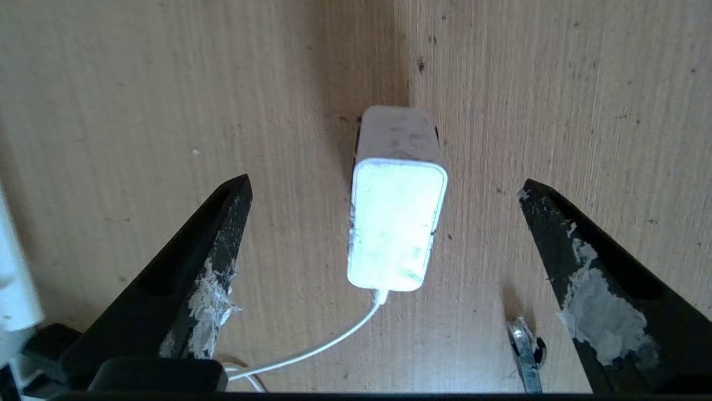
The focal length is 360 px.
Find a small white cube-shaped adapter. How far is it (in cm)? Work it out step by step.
Pixel: (399, 182)
Edge pixels: (351, 193), (441, 205)
Size in pixels = sqrt((441 - 351)^2 + (205 - 193)^2) = 91 px
Actual size ≈ 2.7 cm
Depth = focal length * actual size / size in pixels = 360 * 2.7 / 91 = 10.7 cm
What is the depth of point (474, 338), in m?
0.193
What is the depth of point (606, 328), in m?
0.077
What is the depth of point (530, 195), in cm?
11.1
